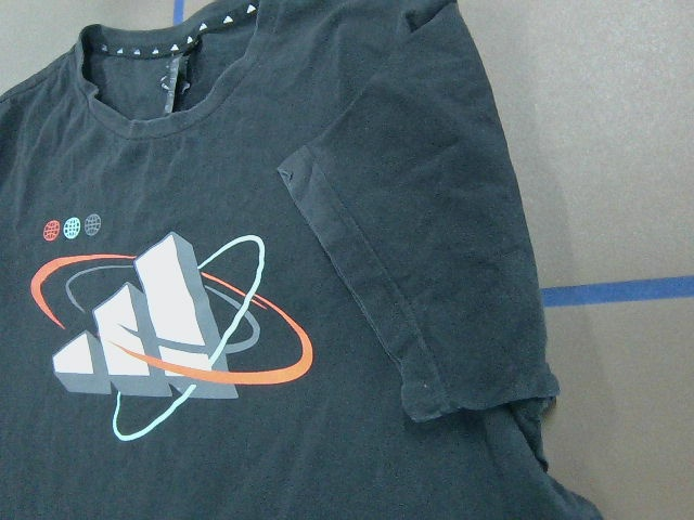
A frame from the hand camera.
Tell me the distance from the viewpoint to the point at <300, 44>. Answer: I'd say 0.350 meters.
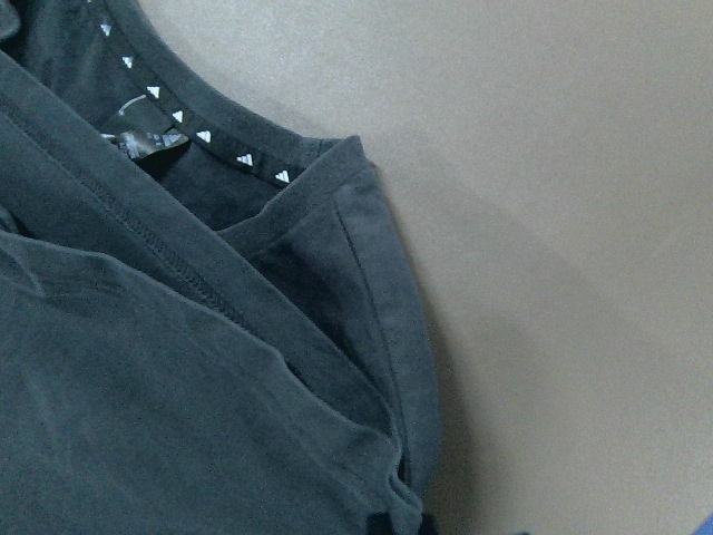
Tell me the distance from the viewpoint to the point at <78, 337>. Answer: I'd say 0.221 meters.
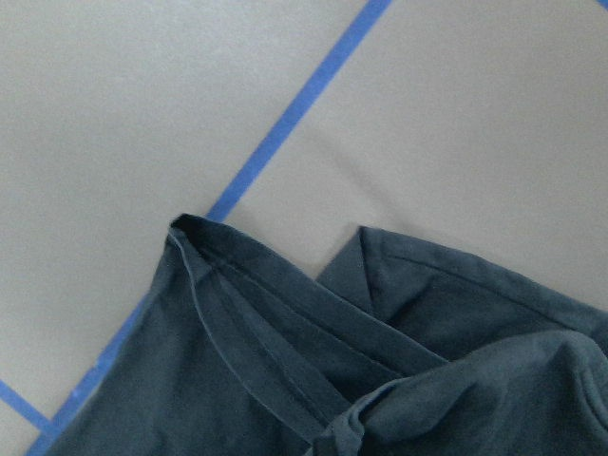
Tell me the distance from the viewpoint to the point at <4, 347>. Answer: I'd say 0.272 meters.
